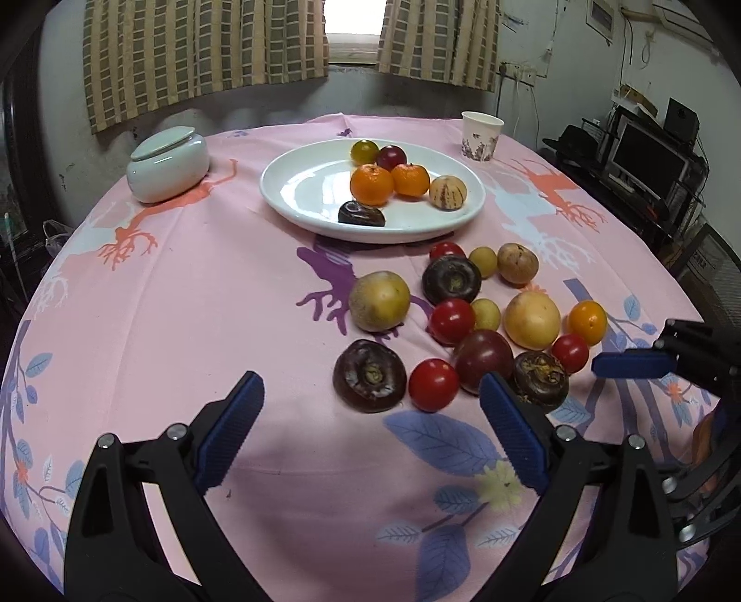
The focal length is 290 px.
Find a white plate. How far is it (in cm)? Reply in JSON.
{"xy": [304, 184], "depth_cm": 31.9}
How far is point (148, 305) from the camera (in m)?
0.187
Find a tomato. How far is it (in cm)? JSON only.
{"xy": [433, 381], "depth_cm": 14.4}
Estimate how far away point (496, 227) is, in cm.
29.4
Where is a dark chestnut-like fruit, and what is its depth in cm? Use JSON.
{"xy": [538, 379], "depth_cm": 14.5}
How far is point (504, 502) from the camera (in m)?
0.114
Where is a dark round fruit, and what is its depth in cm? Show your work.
Location: (369, 377)
Opposite edges: (344, 351), (396, 403)
Size in pixels = sqrt((396 - 344)^2 + (403 - 351)^2) = 74 px
True size ≈ 4.1 cm
Depth = focal length * true size / size in pixels = 290 * 4.1 / 74 = 16.1 cm
